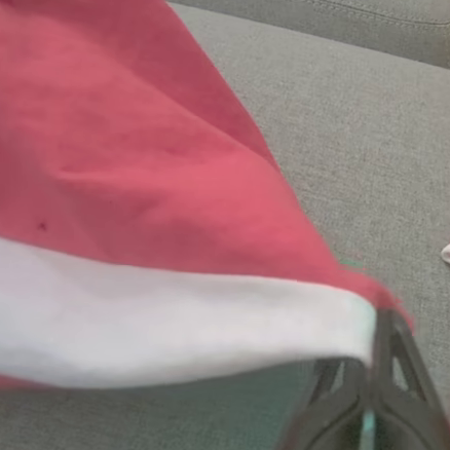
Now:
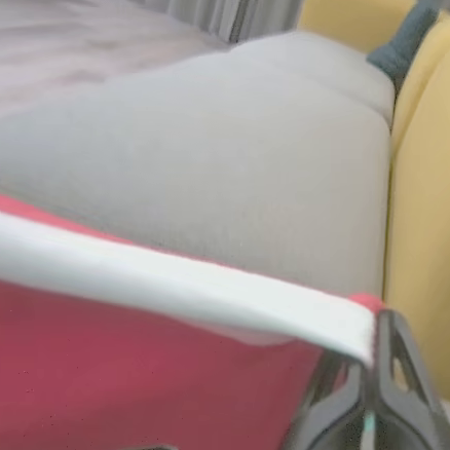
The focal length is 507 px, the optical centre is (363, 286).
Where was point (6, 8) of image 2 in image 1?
out of view
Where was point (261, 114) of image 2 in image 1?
out of view
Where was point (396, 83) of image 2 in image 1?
out of view
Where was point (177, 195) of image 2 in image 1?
out of view
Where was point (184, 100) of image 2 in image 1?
out of view
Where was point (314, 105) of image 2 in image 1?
out of view
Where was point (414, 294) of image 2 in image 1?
out of view
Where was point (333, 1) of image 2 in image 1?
out of view
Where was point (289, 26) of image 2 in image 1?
out of view
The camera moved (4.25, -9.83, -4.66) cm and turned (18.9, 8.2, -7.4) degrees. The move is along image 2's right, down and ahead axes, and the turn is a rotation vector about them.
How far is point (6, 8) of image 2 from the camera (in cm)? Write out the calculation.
In image 1: out of view, so can't triangulate
Depth by eye: about 217.3 cm
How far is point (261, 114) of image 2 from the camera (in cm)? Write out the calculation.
In image 1: out of view, so can't triangulate
Depth by eye: about 97.6 cm
